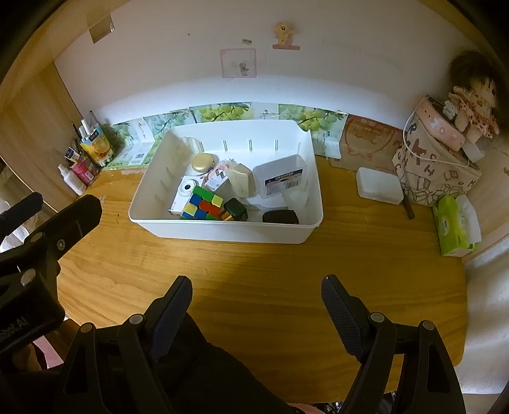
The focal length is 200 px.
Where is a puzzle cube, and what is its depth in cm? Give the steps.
Location: (204, 204)
Opposite edges: (187, 202), (220, 210)
Size in the image = √((220 - 187)² + (210 - 202)²) = 34 px
True size ≈ 5.5 cm
Distance from the camera = focal length × true size / size in the image = 200 × 5.5 / 34 = 32.4 cm
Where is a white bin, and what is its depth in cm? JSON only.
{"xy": [250, 143], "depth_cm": 40.7}
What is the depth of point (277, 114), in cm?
38.5
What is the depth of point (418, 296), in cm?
26.4
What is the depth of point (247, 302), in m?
0.291
